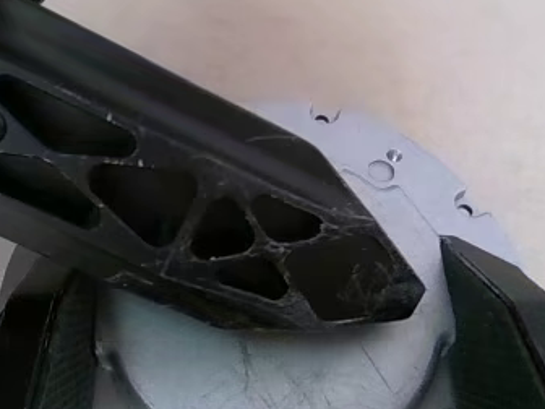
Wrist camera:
The motor housing at pixel column 281, row 395 lies at roughly 0.090 m from the camera.
From where the picture was taken, pixel column 132, row 151 is about 0.072 m away.
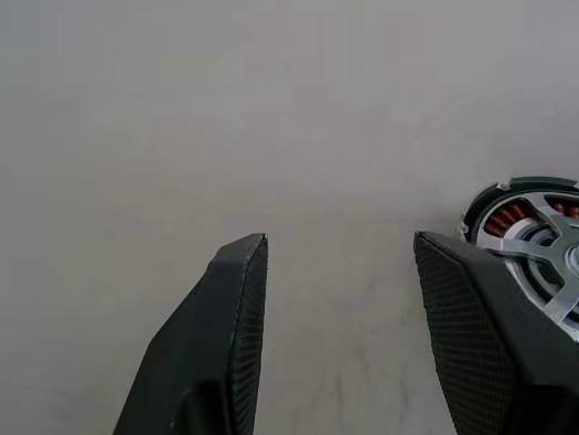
The housing at pixel column 570, row 295 lies at roughly 0.170 m from the camera.
From where the picture was taken, pixel column 555, row 257 is about 0.181 m away.
